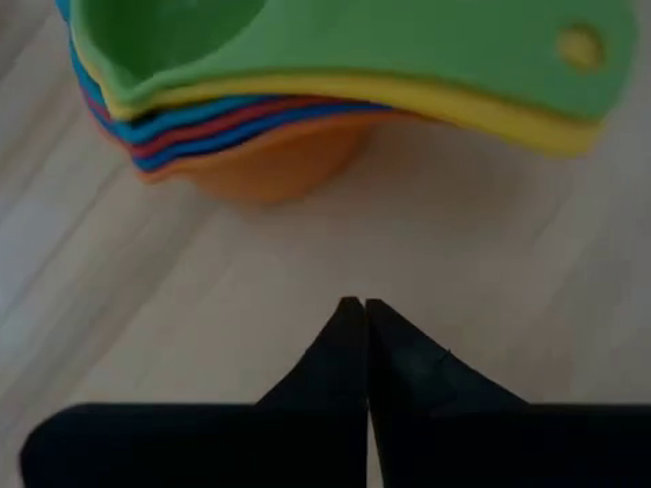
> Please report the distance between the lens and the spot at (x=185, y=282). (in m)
0.165 m
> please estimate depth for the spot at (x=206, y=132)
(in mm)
101 mm
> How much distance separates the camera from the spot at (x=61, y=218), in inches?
7.4 in
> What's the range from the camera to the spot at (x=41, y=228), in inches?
7.5 in
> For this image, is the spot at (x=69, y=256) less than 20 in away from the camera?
Yes
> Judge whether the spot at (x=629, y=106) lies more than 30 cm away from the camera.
No
